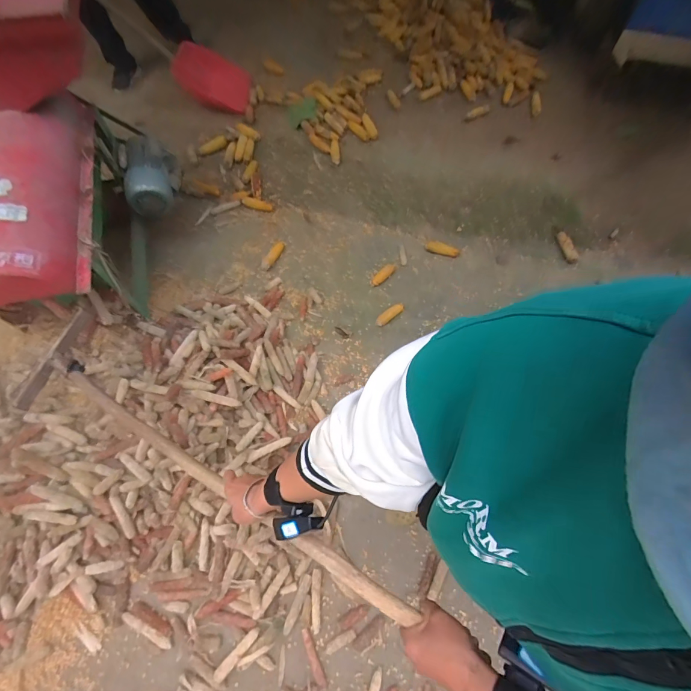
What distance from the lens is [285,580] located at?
1.117 meters

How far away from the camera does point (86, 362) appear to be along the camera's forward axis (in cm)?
119.7

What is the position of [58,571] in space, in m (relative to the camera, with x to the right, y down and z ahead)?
(-0.860, 0.676, 1.052)

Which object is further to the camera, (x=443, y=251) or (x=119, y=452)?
(x=443, y=251)

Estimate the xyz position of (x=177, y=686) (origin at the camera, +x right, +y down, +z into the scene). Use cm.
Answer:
(-48.4, 98.5, 101.6)

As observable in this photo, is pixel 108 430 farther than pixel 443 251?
No

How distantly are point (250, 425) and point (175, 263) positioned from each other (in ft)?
2.826

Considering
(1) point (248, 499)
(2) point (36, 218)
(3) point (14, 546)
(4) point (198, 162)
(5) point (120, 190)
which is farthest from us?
(4) point (198, 162)

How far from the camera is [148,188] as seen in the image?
1.341m

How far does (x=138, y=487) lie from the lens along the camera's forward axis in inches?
44.82

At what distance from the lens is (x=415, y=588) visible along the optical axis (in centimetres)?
113.1

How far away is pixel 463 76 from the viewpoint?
1.916 m

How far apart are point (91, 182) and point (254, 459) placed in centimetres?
108.6

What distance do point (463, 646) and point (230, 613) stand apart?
98.1cm

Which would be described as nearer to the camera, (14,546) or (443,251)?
(14,546)

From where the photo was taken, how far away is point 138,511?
1135mm

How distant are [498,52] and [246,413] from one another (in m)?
2.145

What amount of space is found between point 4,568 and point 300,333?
3.879ft

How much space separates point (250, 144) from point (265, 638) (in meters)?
2.091

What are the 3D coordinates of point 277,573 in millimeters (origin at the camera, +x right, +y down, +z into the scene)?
(-215, 725, 1116)

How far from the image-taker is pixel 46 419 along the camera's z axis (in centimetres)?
112.7

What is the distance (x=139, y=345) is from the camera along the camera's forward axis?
1278mm

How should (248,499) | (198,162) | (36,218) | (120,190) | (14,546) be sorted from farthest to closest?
(198,162) → (120,190) → (14,546) → (36,218) → (248,499)
